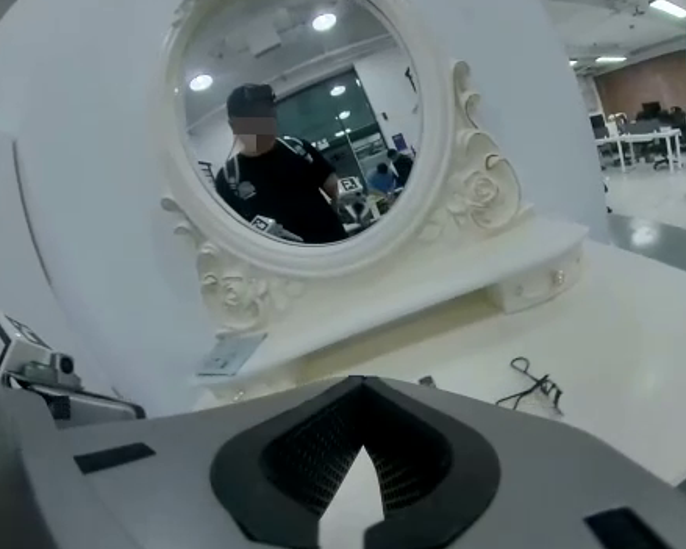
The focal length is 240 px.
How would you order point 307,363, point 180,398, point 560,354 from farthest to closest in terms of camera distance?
point 180,398 > point 307,363 > point 560,354

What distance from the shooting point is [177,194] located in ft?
1.29

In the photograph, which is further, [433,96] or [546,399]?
[433,96]

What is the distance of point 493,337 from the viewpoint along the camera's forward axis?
1.004 ft

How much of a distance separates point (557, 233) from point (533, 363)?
22.2 cm

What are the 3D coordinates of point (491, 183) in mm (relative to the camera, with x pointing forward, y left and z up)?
(350, -261, 160)

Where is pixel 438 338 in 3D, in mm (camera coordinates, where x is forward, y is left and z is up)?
(366, -156, -109)

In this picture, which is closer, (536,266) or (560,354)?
(560,354)

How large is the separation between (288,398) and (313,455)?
0.083 ft

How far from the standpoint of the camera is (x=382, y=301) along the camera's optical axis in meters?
0.38

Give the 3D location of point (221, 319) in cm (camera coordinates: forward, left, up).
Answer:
(47.9, 25.9, -9.7)

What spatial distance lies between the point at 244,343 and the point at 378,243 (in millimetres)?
321

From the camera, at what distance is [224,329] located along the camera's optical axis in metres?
0.49

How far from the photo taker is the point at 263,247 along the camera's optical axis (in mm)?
415

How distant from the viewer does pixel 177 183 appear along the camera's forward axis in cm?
39.0

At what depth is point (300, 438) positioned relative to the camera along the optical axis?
6.6 cm

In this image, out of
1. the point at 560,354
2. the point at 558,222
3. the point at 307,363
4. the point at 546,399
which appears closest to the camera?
the point at 546,399

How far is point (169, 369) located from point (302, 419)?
764 millimetres

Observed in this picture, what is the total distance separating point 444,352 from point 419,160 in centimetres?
32.1

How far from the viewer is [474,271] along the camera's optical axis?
322 mm

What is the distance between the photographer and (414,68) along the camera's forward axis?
322 millimetres

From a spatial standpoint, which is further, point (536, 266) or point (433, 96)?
point (433, 96)
